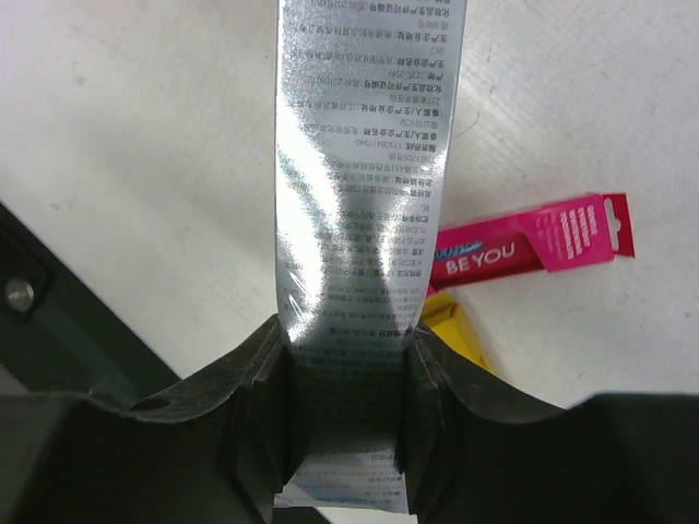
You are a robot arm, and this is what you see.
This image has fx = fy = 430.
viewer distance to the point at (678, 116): 23.2 cm
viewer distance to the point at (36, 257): 37.0 cm
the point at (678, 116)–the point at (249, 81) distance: 26.0 cm
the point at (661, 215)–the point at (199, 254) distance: 30.7 cm
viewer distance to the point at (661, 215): 24.3 cm
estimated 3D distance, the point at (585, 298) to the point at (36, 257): 43.2 cm
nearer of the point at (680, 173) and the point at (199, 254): The point at (680, 173)
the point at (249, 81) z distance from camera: 29.4 cm
